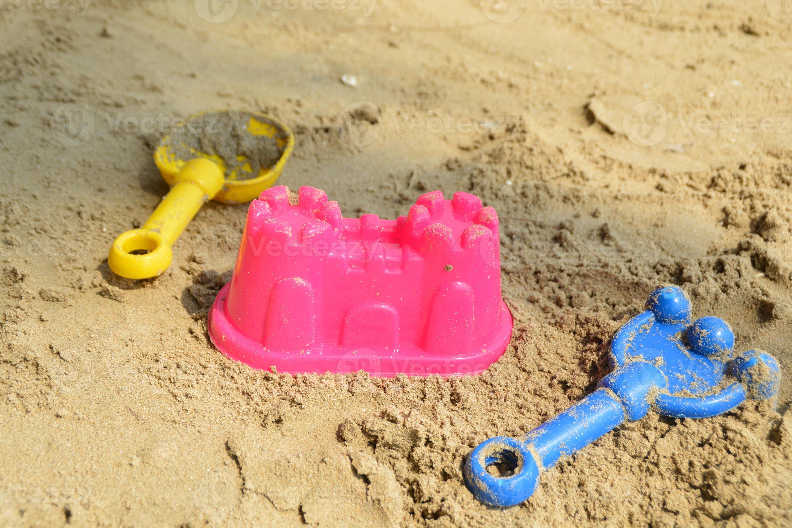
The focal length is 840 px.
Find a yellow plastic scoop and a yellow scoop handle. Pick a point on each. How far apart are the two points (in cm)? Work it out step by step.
Yellow plastic scoop: at (203, 180), depth ≈ 41.8 cm
Yellow scoop handle: at (165, 222), depth ≈ 39.2 cm
Gap in the image plane ≈ 2.5 cm
Depth gap = 41.8 − 39.2 = 2.6 cm
Straight-line distance = √(gap in the image plane² + depth gap²) = √(2.5² + 2.6²) = 3.6 cm
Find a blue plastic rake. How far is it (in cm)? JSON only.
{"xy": [630, 393], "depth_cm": 32.5}
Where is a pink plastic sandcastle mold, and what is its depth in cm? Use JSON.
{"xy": [366, 288], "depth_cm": 33.9}
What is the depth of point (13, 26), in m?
0.561
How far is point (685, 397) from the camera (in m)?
0.330
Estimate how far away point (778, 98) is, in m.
0.564
